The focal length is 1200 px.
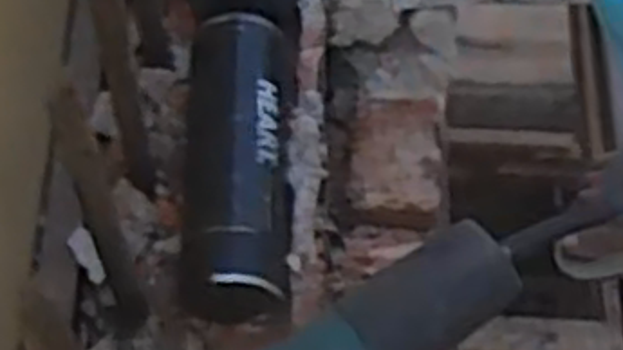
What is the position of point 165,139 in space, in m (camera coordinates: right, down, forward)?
(-0.113, -0.027, 0.925)

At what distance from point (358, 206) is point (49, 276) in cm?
23.4

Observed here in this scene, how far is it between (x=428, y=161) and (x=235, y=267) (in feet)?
0.637

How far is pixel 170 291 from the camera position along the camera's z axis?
33.37 inches

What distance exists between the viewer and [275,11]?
921 mm

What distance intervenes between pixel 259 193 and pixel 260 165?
0.068ft

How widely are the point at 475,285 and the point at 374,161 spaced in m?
0.199

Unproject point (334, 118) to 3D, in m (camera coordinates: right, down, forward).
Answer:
(0.019, -0.047, 0.990)

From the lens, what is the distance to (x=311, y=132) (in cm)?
86.7

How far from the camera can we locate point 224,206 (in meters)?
0.798

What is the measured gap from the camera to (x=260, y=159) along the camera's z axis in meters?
0.826

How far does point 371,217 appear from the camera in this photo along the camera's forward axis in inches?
35.33

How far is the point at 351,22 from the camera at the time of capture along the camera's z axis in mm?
916

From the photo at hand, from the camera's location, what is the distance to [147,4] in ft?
3.197

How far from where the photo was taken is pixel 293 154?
85.3cm

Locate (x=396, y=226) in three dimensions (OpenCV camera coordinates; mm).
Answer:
(63, 38, 907)
